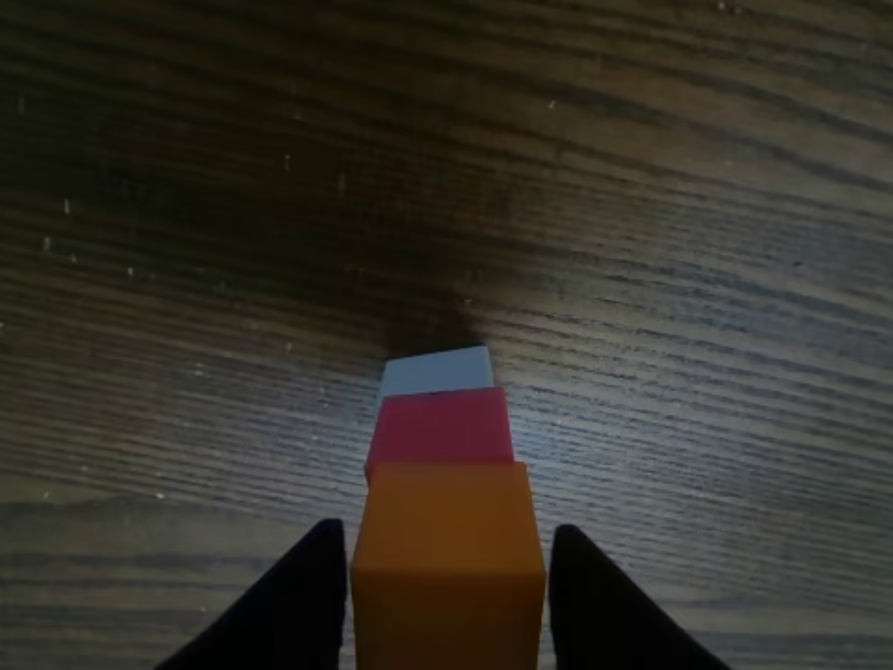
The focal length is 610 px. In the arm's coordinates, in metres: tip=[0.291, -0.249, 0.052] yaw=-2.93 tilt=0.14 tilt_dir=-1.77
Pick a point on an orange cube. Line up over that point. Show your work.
Orange cube: pixel (449, 576)
Going straight down, the gripper lands at: (440, 559)
Offset right in the image: about 0.001 m
Offset up in the image: about 0.010 m (as if seen from straight overhead; perspective puts the point's pixel below the landing spot)
Image right, in the arm's axes = (cos(yaw), sin(yaw)) = (cos(-2.93), sin(-2.93)) = (-0.978, -0.210)
Image up, in the arm's axes = (-sin(yaw), cos(yaw)) = (0.210, -0.978)
Move = offset right * image right + offset up * image up = 0.001 * (-0.978, -0.210) + 0.010 * (0.210, -0.978) = (0.001, -0.010) m
New position = tip + move = (0.291, -0.249) + (0.001, -0.010) = (0.292, -0.259) m
Distance to move = sqrt(0.001^2 + (-0.010)^2) = 0.010 m
Already lined up (within 0.02 m)? 0.010 < 0.02, so yes
